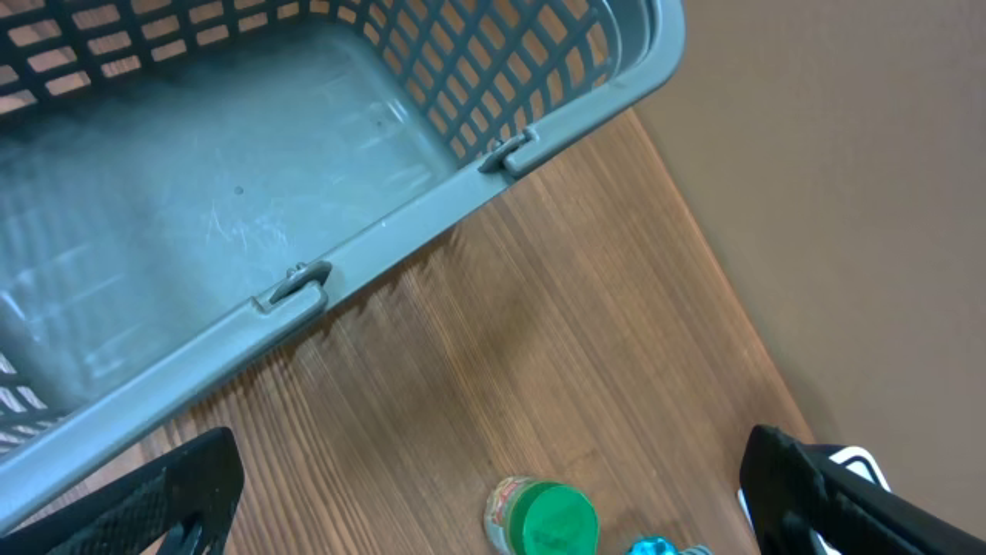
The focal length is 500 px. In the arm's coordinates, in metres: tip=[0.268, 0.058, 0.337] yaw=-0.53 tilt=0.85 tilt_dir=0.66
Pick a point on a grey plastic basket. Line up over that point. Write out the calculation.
Grey plastic basket: at (241, 139)
Spot straight below the gripper: (322, 441)
Gap right in the image ~ -0.094 m
Gap up in the image ~ 0.240 m
Image right, in the arm's axes = (cos(yaw), sin(yaw)) = (cos(-0.53), sin(-0.53)) = (0.863, -0.506)
Image up, in the arm's axes = (-sin(yaw), cos(yaw)) = (0.506, 0.863)
Move = gap right * image right + gap up * image up = -0.094 * (0.863, -0.506) + 0.240 * (0.506, 0.863) = (0.040, 0.255) m
New position = tip + move = (0.268, 0.058) + (0.040, 0.255) = (0.308, 0.313) m
Distance to move = sqrt(0.040**2 + 0.255**2) = 0.258 m
Lined up already (within 0.02 m)? 0.258 >= 0.02, so no
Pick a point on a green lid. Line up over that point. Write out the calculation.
Green lid: at (556, 529)
Spot straight below the gripper: (322, 441)
Gap right in the image ~ 0.168 m
Gap up in the image ~ -0.063 m
Image right, in the arm's axes = (cos(yaw), sin(yaw)) = (cos(-0.53), sin(-0.53)) = (0.863, -0.506)
Image up, in the arm's axes = (-sin(yaw), cos(yaw)) = (0.506, 0.863)
Move = gap right * image right + gap up * image up = 0.168 * (0.863, -0.506) + (-0.063) * (0.506, 0.863) = (0.113, -0.139) m
New position = tip + move = (0.268, 0.058) + (0.113, -0.139) = (0.381, -0.081) m
Distance to move = sqrt(0.113**2 + (-0.139)**2) = 0.179 m
Lined up already (within 0.02 m)? 0.179 >= 0.02, so no
